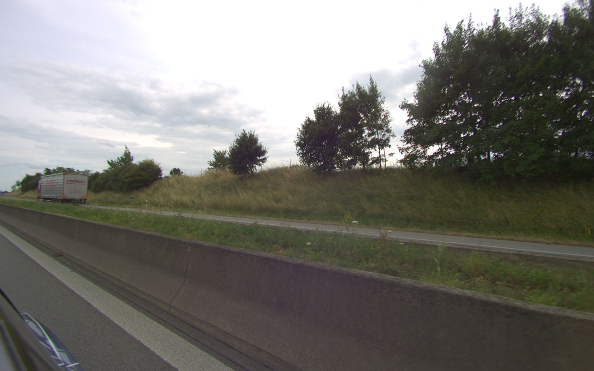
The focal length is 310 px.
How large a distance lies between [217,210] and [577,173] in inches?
1103

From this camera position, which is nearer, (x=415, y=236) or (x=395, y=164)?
(x=415, y=236)

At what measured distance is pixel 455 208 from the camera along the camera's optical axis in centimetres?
1800

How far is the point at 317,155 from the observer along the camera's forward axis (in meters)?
27.5

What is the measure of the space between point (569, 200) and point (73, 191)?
4440 cm

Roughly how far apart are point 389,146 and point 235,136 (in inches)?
715

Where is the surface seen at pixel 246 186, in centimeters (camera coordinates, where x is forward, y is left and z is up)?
(3472, 515, -28)

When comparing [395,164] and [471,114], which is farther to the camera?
[395,164]

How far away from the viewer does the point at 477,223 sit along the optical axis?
16.3m

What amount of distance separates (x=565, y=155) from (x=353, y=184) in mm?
13317

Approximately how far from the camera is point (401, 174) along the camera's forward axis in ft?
80.3

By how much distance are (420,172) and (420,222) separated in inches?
269

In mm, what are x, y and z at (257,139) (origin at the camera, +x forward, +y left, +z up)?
(35194, 3968, 4970)

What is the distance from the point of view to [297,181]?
99.9 feet

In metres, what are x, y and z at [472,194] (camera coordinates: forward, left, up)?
(18.83, -10.99, -0.57)

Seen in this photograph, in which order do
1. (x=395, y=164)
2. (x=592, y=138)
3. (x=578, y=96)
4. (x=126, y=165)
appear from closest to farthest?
(x=592, y=138), (x=578, y=96), (x=395, y=164), (x=126, y=165)

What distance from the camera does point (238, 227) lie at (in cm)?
1507

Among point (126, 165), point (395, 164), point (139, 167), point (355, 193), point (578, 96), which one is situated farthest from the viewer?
point (126, 165)

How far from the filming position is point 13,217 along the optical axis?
45.4ft

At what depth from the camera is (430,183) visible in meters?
21.7

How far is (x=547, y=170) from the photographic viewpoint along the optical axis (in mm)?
15857

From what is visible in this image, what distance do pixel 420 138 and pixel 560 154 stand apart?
733 cm
